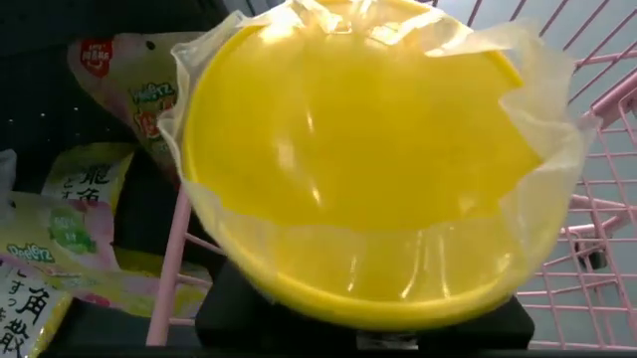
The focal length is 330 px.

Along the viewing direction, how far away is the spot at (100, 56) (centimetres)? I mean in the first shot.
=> The distance between the lens and the spot at (100, 56) is 27.8 cm.
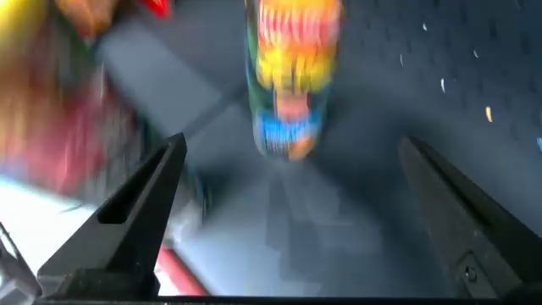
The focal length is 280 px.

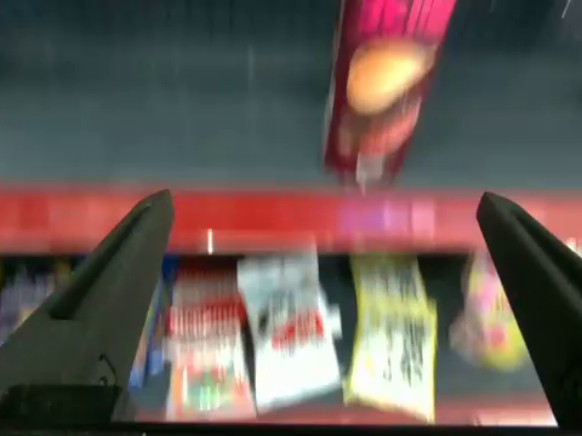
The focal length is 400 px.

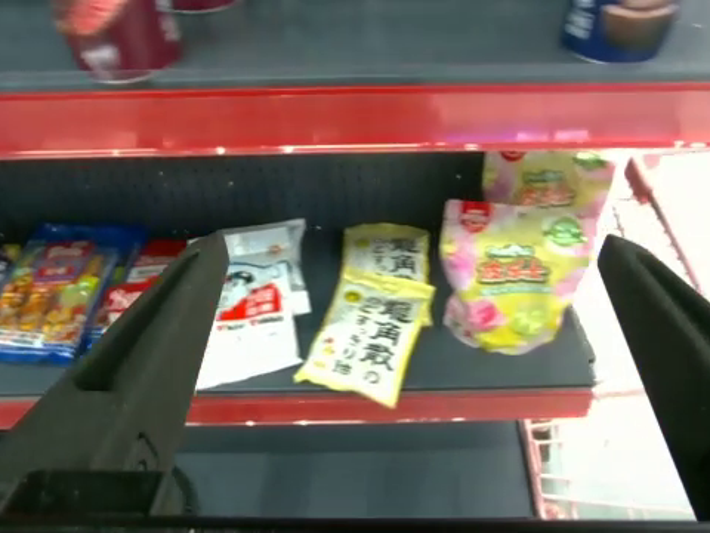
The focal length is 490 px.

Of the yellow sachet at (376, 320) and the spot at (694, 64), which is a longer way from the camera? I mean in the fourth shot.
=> Of the pair the yellow sachet at (376, 320) and the spot at (694, 64), the one farther out is the yellow sachet at (376, 320).
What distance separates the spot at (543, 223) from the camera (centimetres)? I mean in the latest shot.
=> The depth of the spot at (543, 223) is 54.4 cm.
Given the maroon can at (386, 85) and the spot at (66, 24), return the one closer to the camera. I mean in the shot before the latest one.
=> Of the maroon can at (386, 85) and the spot at (66, 24), the one in front from the camera's view is the maroon can at (386, 85).
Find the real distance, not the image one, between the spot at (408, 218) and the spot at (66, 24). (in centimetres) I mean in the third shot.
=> The straight-line distance between the spot at (408, 218) and the spot at (66, 24) is 46.1 cm.
